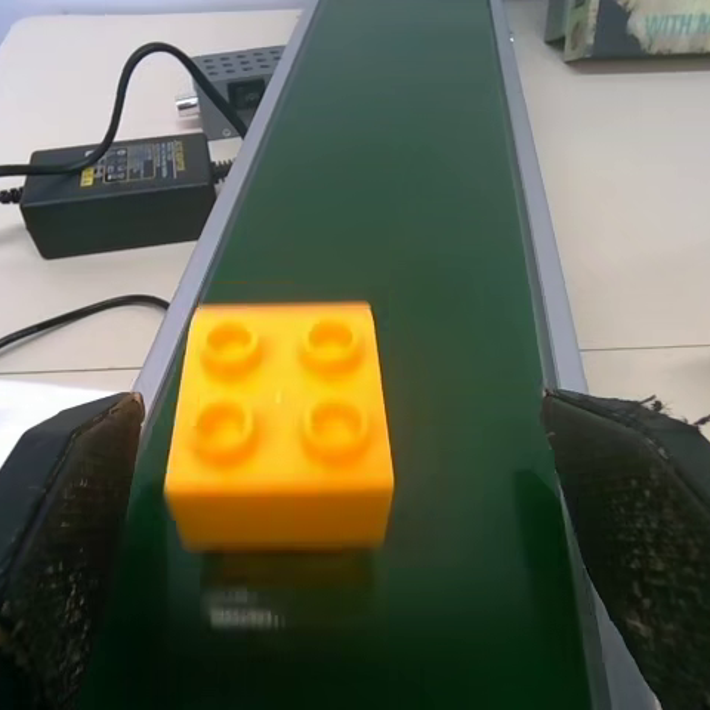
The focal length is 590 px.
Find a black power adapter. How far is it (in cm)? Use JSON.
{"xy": [148, 193], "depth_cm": 26.6}
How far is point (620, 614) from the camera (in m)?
0.076
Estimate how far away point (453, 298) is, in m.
0.146
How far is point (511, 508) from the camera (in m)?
0.106
